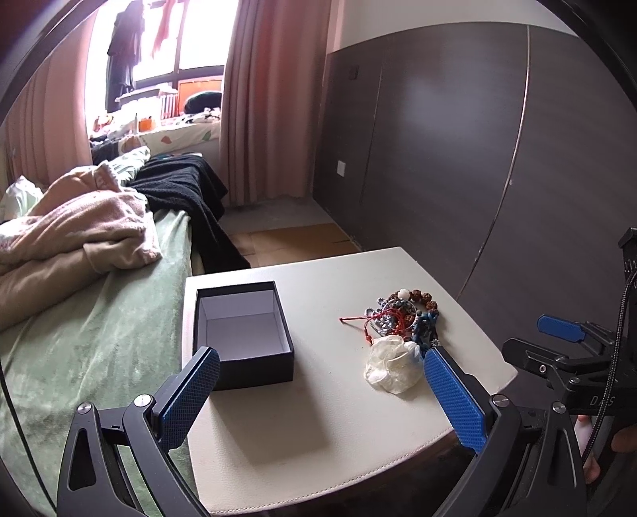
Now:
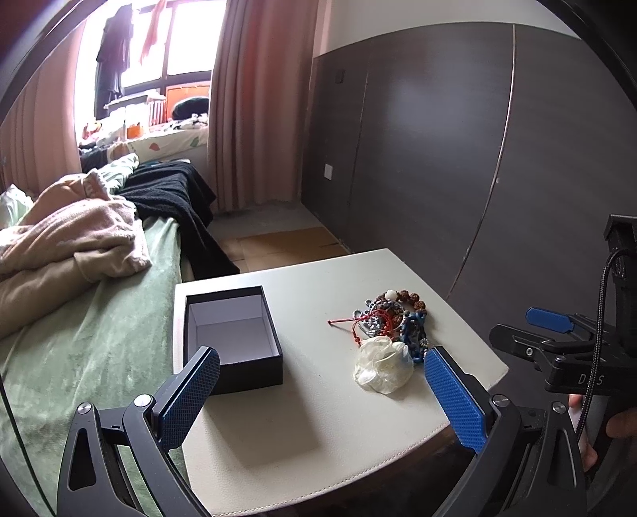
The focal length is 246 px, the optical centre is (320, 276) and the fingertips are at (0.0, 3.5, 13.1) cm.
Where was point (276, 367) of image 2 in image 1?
[287, 363]
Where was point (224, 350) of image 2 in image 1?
[234, 346]
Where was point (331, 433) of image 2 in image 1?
[339, 432]
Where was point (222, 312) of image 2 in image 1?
[233, 307]
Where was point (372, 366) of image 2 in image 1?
[383, 366]
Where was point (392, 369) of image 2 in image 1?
[403, 369]
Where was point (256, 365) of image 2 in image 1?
[266, 361]
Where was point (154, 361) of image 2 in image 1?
[162, 354]
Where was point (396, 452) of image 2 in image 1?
[404, 453]
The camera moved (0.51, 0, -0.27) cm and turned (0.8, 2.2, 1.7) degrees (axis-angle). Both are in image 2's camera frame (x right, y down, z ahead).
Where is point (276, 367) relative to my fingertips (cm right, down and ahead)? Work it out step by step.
In image 1: (287, 363)
Lens distortion: small
Without the rotation = (287, 363) rotated by (-0.8, -2.2, -1.7) degrees = (280, 368)
Disparity in x = 280 − 276 = 4 px, too small to triangulate
Depth by eye ≈ 23.6 cm
Right of the camera ≈ -4.5 cm
Down from the camera ≈ 9.3 cm
Offset = (right, down, depth) − fingertips = (-4.5, 9.3, 23.6) − (0.0, 3.5, 13.1) = (-4.5, 5.8, 10.5) cm
Would closing now pinch that exact spot? no
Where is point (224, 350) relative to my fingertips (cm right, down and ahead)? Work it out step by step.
In image 1: (234, 346)
Lens distortion: small
Without the rotation = (234, 346) rotated by (-0.8, -2.2, -1.7) degrees = (225, 353)
Disparity in y = 353 − 350 = 3 px, too small to triangulate
Depth by eye ≈ 28.4 cm
Right of the camera ≈ -12.1 cm
Down from the camera ≈ 9.4 cm
Offset = (right, down, depth) − fingertips = (-12.1, 9.4, 28.4) − (0.0, 3.5, 13.1) = (-12.1, 5.9, 15.3) cm
Would closing now pinch that exact spot? no
